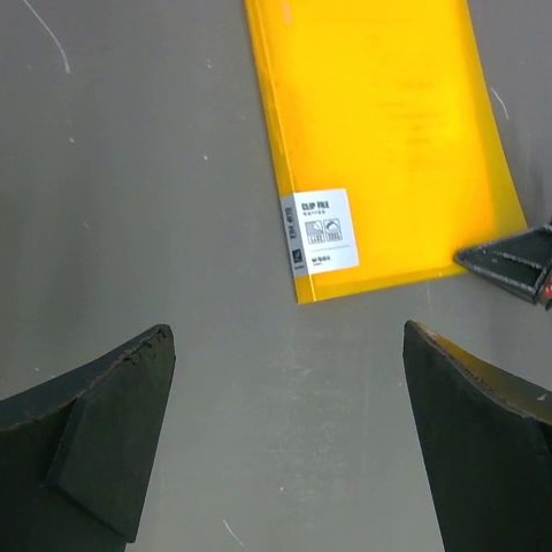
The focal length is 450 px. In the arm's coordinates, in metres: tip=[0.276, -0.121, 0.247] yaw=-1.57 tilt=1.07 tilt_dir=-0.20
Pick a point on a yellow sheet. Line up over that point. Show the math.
Yellow sheet: pixel (376, 102)
Where the gripper would land: (193, 343)
Error right in the image ≈ 0.167 m
Error up in the image ≈ 0.234 m
Image right, in the arm's axes = (cos(yaw), sin(yaw)) = (cos(-1.57), sin(-1.57)) = (0.001, -1.000)
Image up, in the arm's axes = (-sin(yaw), cos(yaw)) = (1.000, 0.001)
Move = error right × image right + error up × image up = 0.167 × (0.001, -1.000) + 0.234 × (1.000, 0.001) = (0.234, -0.167) m
Target = tip + move = (0.276, -0.121) + (0.234, -0.167) = (0.510, -0.288) m
Length of the move = √(0.234² + (-0.167)²) = 0.287 m
Lined up already (within 0.02 m)? 0.287 ≥ 0.02, so no
